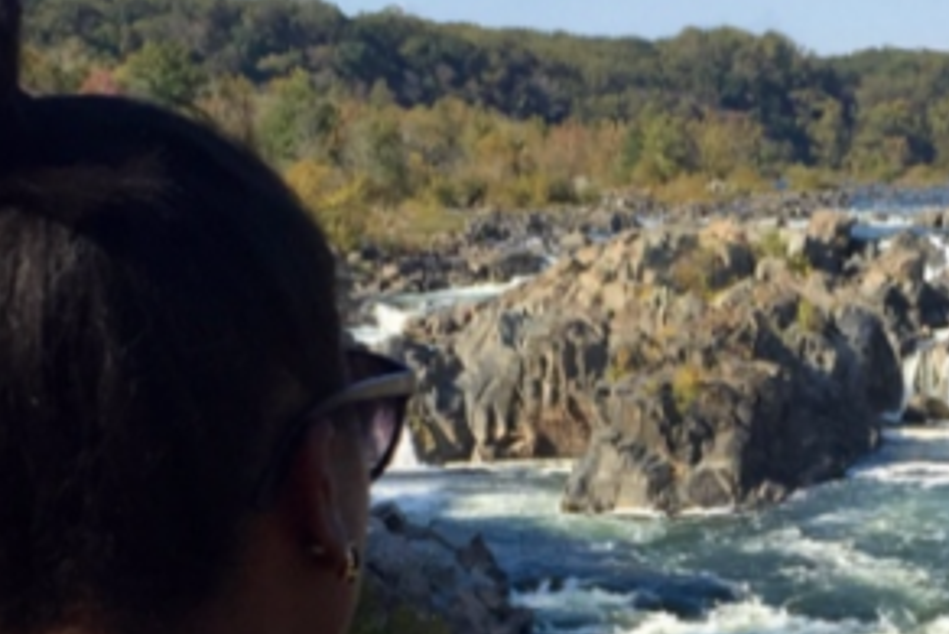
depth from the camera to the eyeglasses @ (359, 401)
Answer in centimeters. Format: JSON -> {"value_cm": 112.3}
